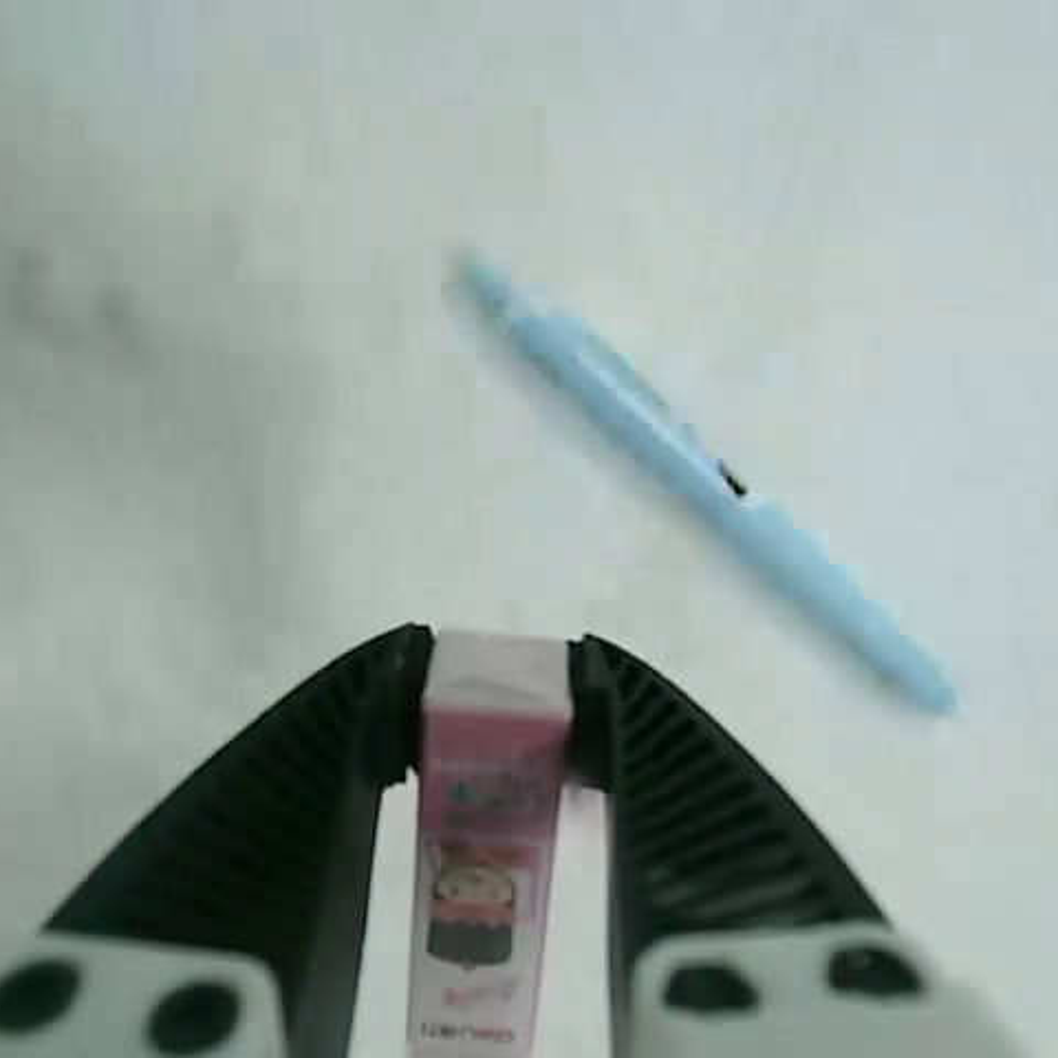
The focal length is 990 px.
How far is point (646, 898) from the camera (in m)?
0.087
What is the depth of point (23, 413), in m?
0.198
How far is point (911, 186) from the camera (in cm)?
23.1
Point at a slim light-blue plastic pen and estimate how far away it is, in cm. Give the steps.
Pixel: (699, 472)
Edges: (462, 254), (947, 713)
Span in pixels = sqrt((947 - 462)^2 + (713 - 254)^2) = 668 px
Actual span ≈ 15.4 cm
Distance from the camera = focal length * actual span / span in pixels = 990 * 15.4 / 668 = 22.8 cm
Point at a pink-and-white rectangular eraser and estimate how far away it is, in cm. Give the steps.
Pixel: (492, 838)
Edges: (417, 844), (554, 851)
Span in pixels = sqrt((554 - 417)^2 + (851 - 844)^2) = 137 px
Actual span ≈ 1.7 cm
Distance from the camera = focal length * actual span / span in pixels = 990 * 1.7 / 137 = 12.3 cm
